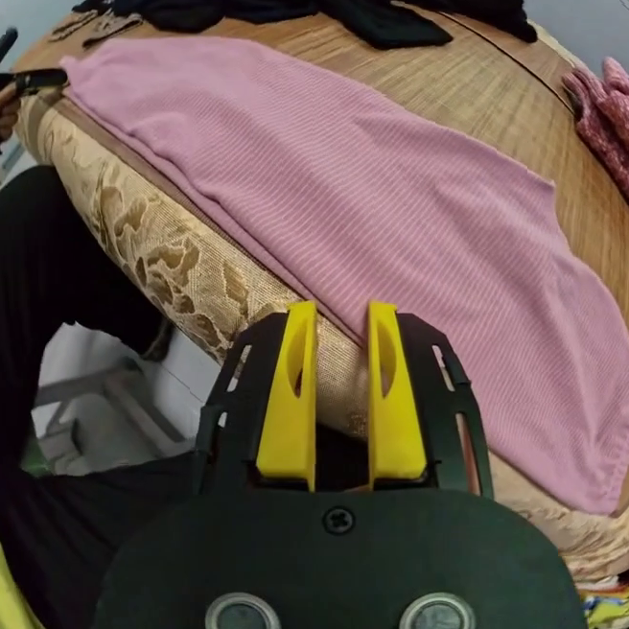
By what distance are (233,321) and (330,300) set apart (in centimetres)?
7.1

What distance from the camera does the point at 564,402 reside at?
16.8cm

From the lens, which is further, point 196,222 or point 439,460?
point 196,222

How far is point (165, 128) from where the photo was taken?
0.180 meters

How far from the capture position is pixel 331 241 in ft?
0.583

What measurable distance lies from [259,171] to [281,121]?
5.6cm

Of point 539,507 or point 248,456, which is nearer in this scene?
point 248,456

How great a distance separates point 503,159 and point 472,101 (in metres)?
0.155

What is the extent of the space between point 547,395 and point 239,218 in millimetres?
291

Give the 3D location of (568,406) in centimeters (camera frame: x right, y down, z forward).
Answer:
(23.4, 8.7, 16.7)

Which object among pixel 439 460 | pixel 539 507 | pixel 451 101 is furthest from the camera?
pixel 451 101

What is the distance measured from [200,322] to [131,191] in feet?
0.424

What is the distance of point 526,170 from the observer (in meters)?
0.179

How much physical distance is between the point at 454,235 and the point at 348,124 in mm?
132

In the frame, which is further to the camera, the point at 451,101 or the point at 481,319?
the point at 451,101

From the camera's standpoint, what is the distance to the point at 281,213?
178 mm

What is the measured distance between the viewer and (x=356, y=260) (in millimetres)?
177

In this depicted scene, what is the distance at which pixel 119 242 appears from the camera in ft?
0.669

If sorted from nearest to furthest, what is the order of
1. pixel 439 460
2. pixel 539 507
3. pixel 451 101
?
pixel 439 460 → pixel 539 507 → pixel 451 101

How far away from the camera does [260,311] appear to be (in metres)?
0.179

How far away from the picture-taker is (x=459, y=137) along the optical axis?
0.601ft

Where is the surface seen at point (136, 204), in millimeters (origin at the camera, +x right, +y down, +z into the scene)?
(-149, -89, 185)

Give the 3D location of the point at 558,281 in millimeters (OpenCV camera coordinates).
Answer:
(226, -32, 181)
